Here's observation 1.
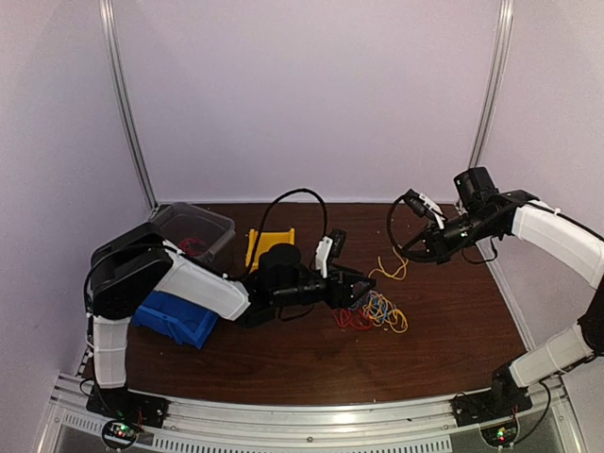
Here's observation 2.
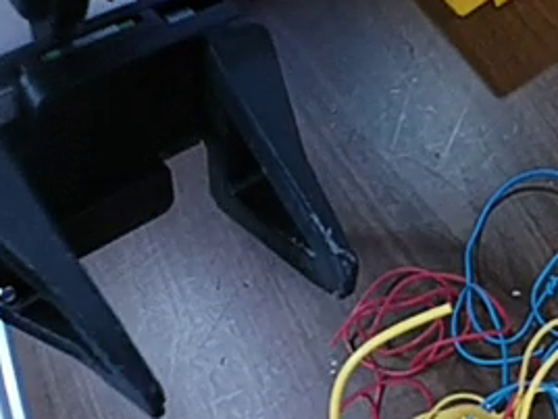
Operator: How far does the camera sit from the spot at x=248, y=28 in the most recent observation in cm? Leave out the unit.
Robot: 19.8
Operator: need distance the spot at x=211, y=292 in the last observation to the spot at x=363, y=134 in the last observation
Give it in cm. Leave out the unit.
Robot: 11.5
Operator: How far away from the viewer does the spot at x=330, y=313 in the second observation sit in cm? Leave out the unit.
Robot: 33.6
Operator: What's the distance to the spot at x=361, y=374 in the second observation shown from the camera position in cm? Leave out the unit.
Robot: 31.7
